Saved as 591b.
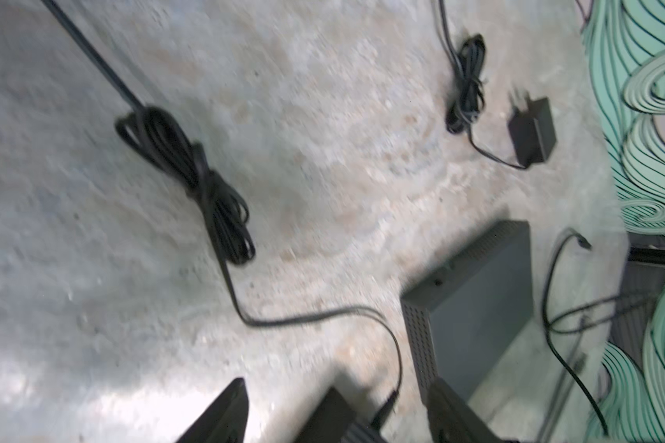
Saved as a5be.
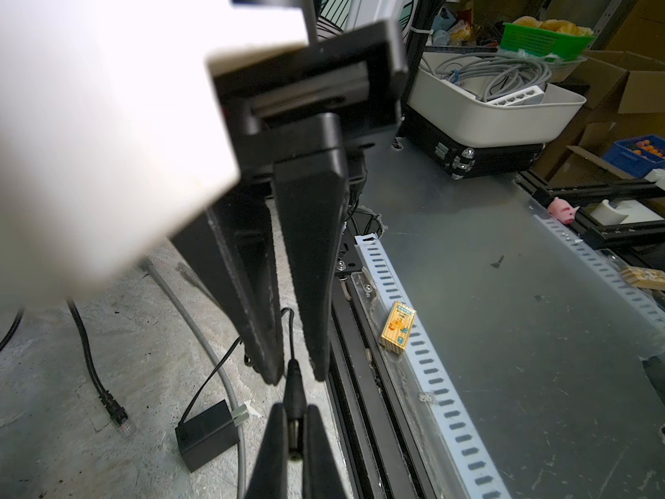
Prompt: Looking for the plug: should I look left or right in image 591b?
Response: right

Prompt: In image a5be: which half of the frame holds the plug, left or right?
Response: left

